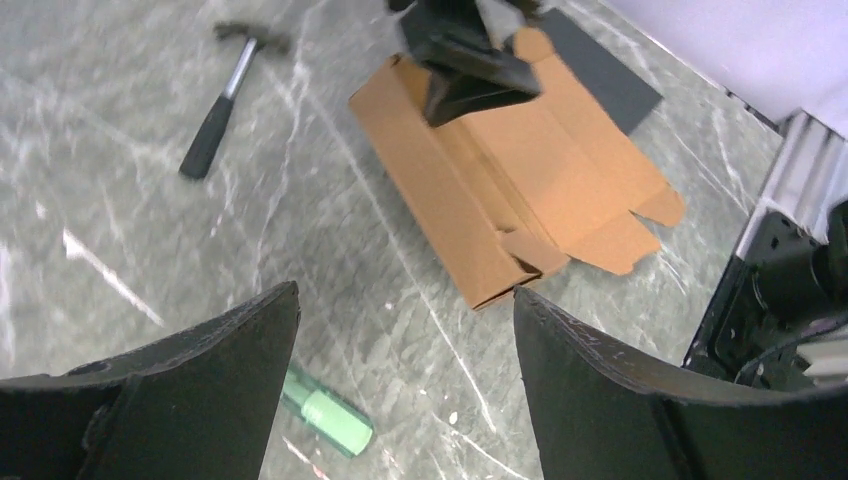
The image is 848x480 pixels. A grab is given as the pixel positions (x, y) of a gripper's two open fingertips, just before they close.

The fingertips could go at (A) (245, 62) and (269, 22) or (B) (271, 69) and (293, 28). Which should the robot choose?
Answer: B

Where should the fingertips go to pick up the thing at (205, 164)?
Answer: [[210, 92], [249, 108]]

